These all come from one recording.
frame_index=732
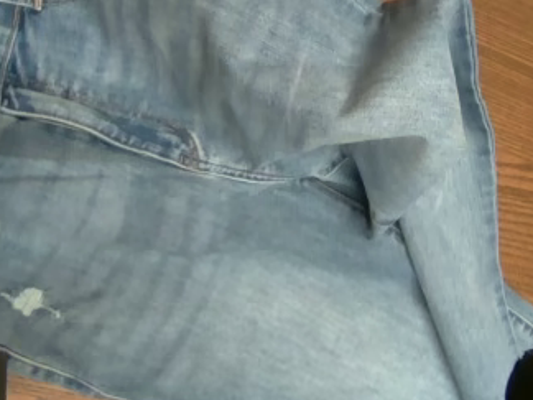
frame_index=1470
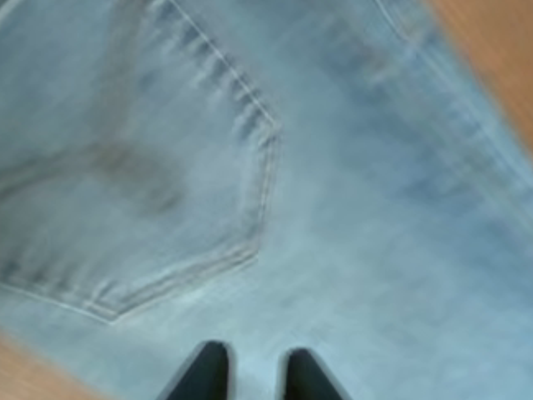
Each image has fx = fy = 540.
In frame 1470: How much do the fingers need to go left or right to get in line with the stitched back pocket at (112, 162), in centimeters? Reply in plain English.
Seen from the wrist camera, the stitched back pocket at (112, 162) is offset from the fingertips by 6.6 centimetres to the left.
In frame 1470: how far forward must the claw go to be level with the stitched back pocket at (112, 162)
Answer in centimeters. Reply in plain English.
The forward distance from the fingertips along the approach axis to the stitched back pocket at (112, 162) is 14.4 centimetres.
